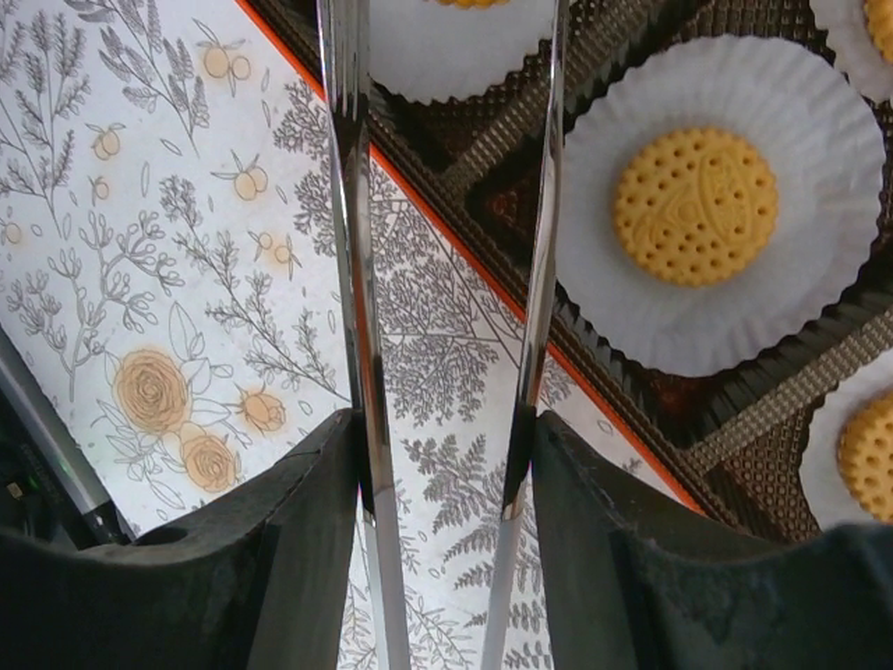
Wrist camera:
**How far is the golden cookie at (696,189) from me, looking through this camera, in mm? No need to be exact.**
~181 millimeters.

**width of the golden cookie at (696,189), in mm? No need to be exact.**
~47 millimeters.

